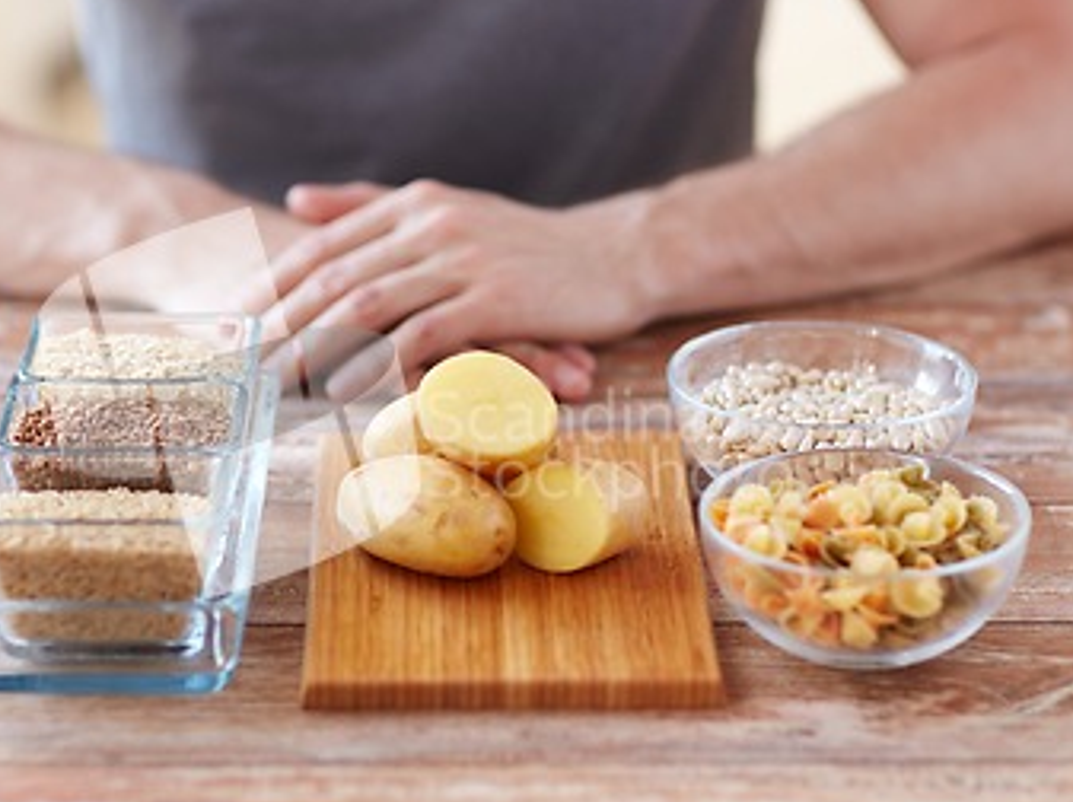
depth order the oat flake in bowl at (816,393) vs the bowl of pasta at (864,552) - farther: The oat flake in bowl.
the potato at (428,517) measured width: 4.5 centimetres.
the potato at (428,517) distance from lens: 117.7 centimetres.
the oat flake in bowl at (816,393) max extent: 13.7 centimetres.
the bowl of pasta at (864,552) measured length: 12.4 centimetres.
